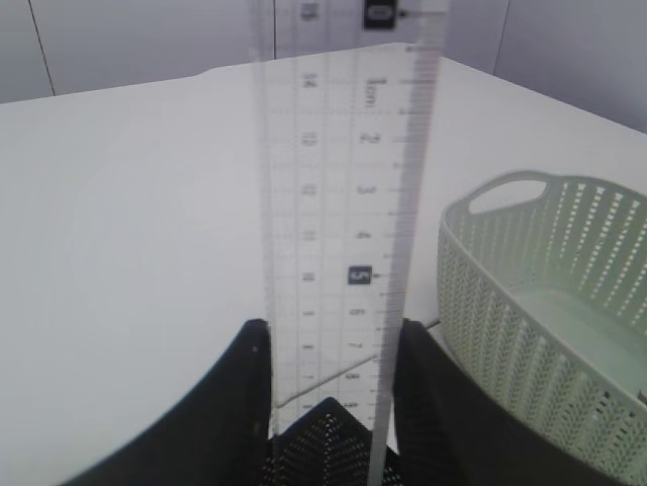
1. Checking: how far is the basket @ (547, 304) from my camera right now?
about 37.2 cm
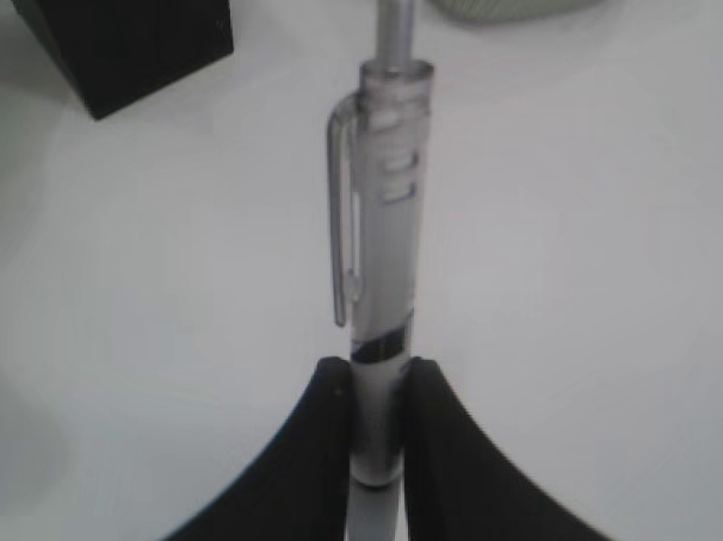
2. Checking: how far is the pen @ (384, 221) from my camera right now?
about 8.9 cm
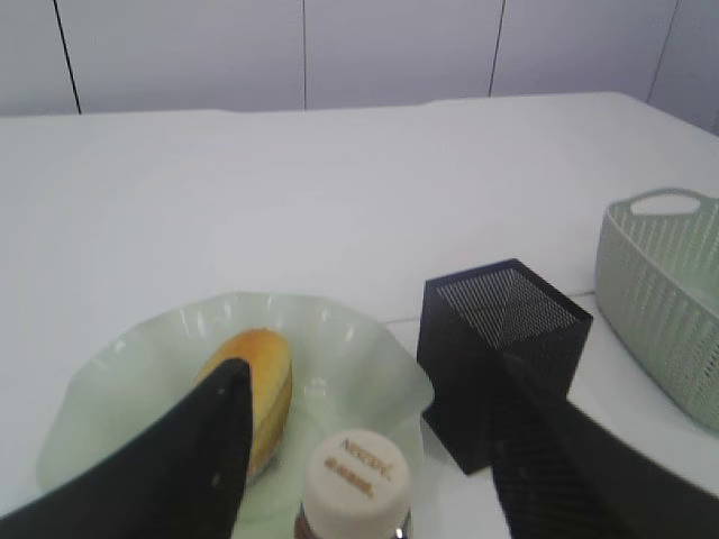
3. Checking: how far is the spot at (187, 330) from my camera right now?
about 38.9 cm
